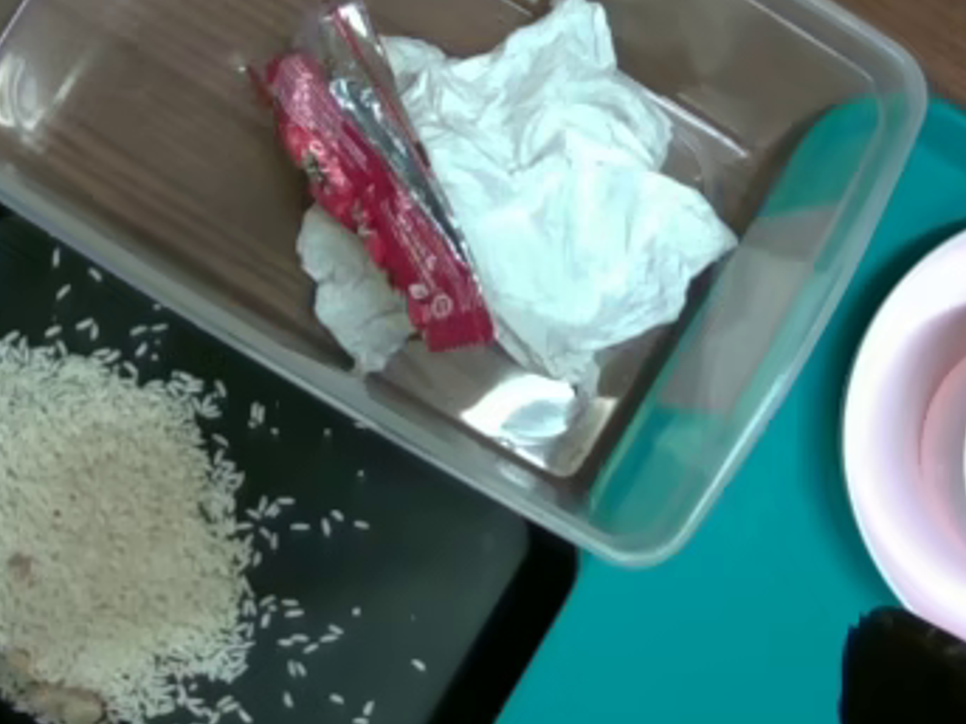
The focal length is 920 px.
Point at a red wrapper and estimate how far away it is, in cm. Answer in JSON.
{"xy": [384, 192], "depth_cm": 32.3}
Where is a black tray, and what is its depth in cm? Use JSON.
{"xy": [437, 629], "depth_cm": 36.1}
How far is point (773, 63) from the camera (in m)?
0.325
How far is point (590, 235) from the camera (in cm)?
34.8
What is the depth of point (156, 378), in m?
0.359
